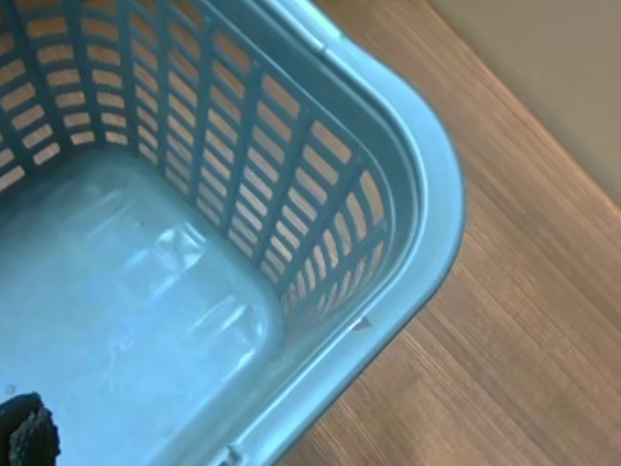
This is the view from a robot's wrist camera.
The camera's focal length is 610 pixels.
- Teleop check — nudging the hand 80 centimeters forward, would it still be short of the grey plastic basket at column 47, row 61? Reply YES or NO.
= NO.
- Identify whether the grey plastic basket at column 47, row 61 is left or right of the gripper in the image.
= left
